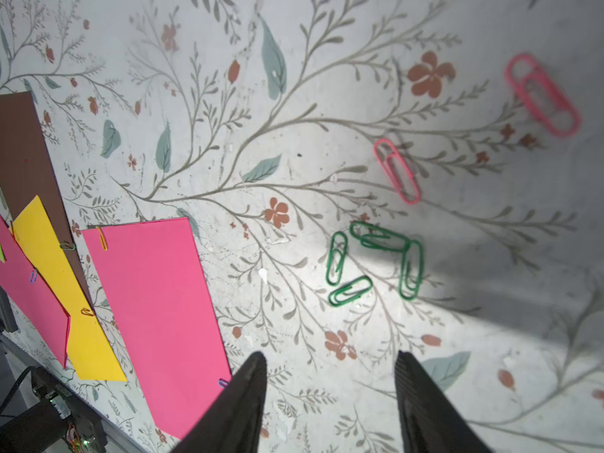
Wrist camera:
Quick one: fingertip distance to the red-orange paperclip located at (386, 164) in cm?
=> 7.7 cm
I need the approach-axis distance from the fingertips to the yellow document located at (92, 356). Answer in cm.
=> 14.5 cm
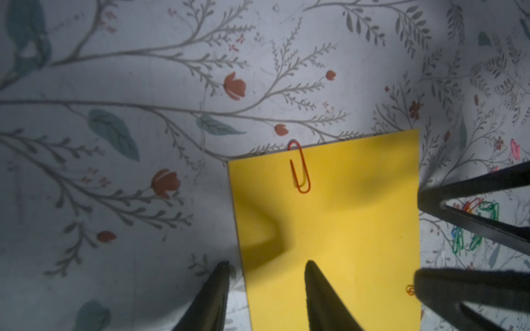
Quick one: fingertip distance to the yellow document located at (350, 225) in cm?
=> 6.8 cm
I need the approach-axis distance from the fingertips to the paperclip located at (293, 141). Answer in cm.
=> 3.7 cm
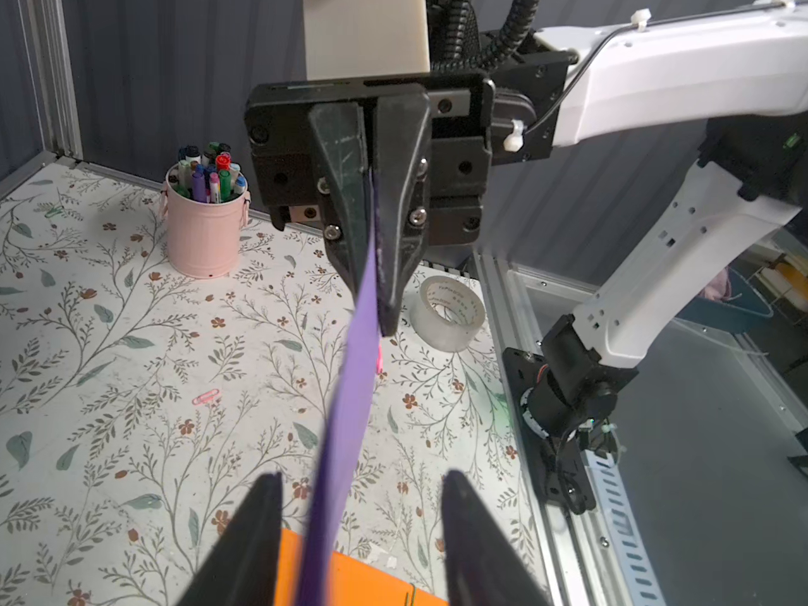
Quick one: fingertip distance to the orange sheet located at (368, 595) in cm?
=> 35.0 cm
